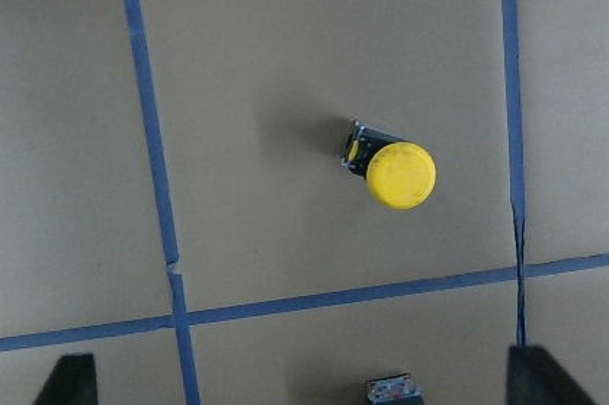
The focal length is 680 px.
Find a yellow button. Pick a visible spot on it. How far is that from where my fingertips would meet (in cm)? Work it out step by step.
Where the fingertips would meet: pixel (297, 366), depth ≈ 16.0 cm
Yellow button: pixel (400, 172), depth ≈ 36.7 cm
Forward = object depth - fingertip depth = 36.7 - 16.0 = 20.7 cm
Right of the fingertips ≈ 7.2 cm
Down from the fingertips ≈ -3.2 cm
Total distance = √(forward² + right² + down²) = √(20.7² + 7.2² + (-3.2)²) = 22.1 cm
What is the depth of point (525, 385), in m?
0.14
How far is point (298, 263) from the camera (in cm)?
46.3
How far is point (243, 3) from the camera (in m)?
0.42
